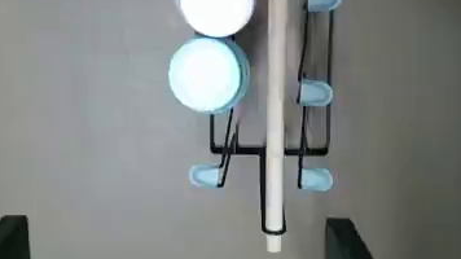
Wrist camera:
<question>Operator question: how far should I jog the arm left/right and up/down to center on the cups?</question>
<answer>right: 0.5 cm, up: 0.8 cm</answer>
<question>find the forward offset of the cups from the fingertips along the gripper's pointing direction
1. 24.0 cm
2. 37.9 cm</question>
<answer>1.</answer>
